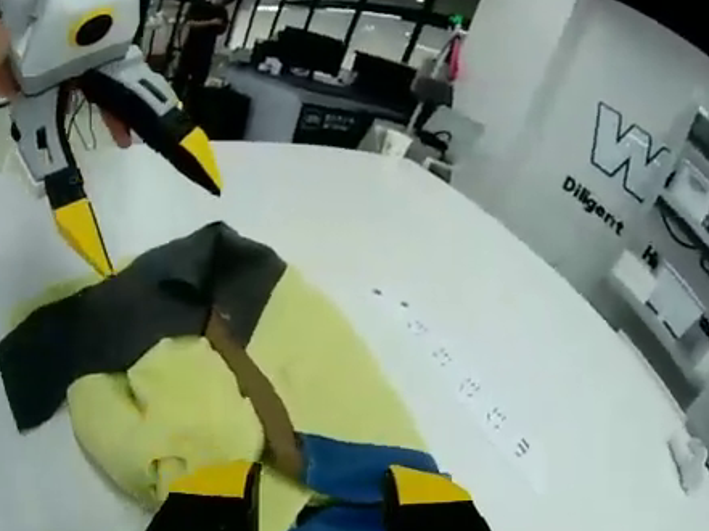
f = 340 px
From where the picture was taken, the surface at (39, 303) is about 8 inches away.
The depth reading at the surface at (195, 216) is 15 inches.
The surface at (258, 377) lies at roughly 9 inches from the camera.
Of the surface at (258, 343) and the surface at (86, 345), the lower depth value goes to the surface at (86, 345).
